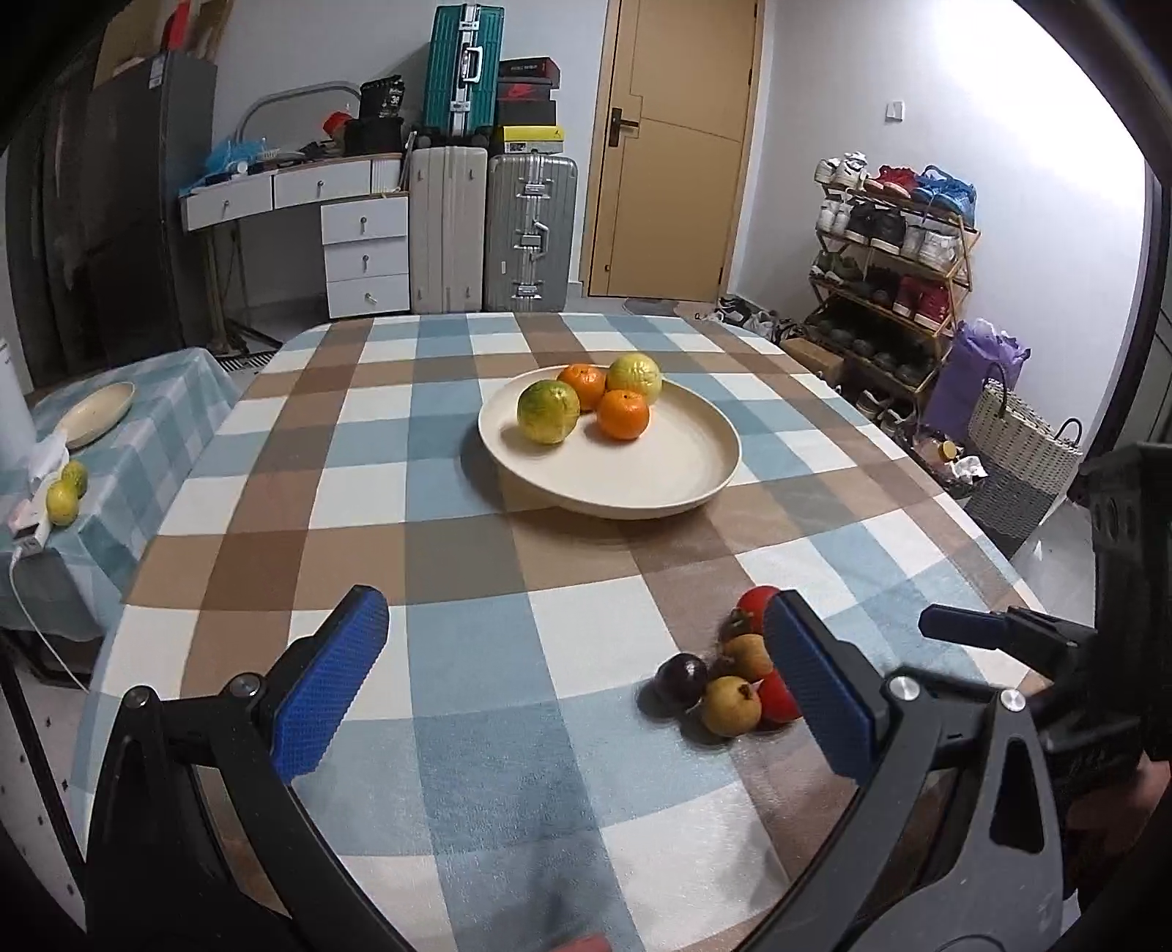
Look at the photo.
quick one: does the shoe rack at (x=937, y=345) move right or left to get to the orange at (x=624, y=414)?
left

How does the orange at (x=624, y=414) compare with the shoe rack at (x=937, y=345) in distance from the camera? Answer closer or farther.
closer

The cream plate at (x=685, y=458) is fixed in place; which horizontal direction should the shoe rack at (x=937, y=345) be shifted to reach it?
left

